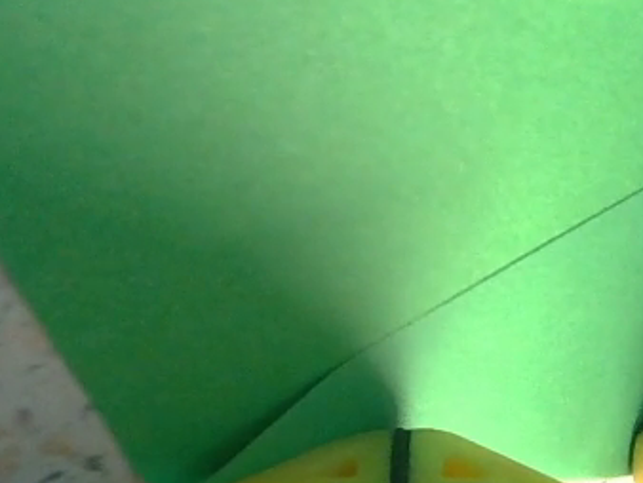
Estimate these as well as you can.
**Is the paper near (312, 48) less than 31 mm away from where the picture was taken? (yes/no)**
no

**Now determine: the spot at pixel (236, 130) or the spot at pixel (642, 480), which is farther from the camera?**
the spot at pixel (642, 480)

**Distance of the spot at pixel (90, 434) from the lens?**
roughly 68 mm

**Out of the spot at pixel (82, 179) and the spot at pixel (436, 257), which is closer in?**
the spot at pixel (82, 179)

**Could you estimate how far the spot at pixel (465, 19) is from the camera?**
roughly 72 mm

**How far is it from the paper near (312, 48) over to the spot at pixel (82, 179)?**
roughly 22 mm

**What depth does the camera see the spot at pixel (269, 217) at?**
roughly 69 mm

**How much distance lies between the spot at pixel (236, 130) and the spot at pixel (90, 434), point to point?**
roughly 30 mm

